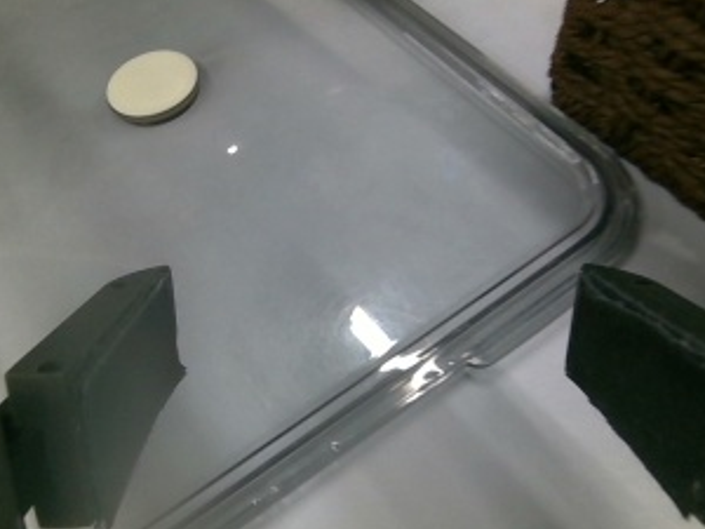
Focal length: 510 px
Comparing the disc at pixel [151, 85] and the spot at [435, 201], the more distant object is the disc at pixel [151, 85].
Comparing the spot at [316, 504] and the spot at [24, 43], the more distant object is the spot at [24, 43].
Comparing the spot at [539, 494] and the spot at [417, 48], the more distant object is the spot at [417, 48].
The spot at [560, 191] has a depth from the camera of 15 cm.
The camera sees the spot at [400, 257] at a depth of 15 cm.
